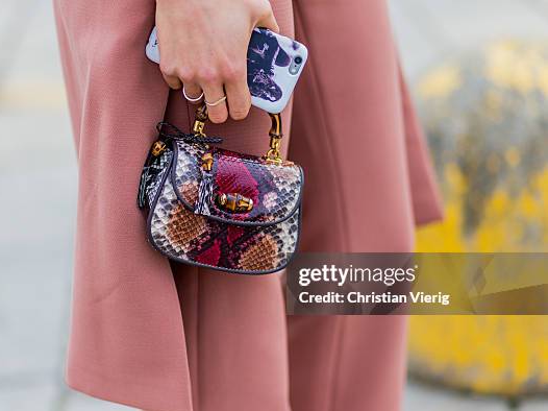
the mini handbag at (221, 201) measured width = 15 centimeters.
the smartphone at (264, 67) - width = 7 centimeters.
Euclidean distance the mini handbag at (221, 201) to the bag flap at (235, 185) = 2 centimeters.
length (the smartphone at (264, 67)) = 14 centimeters.
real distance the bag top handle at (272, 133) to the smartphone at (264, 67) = 7 centimeters.
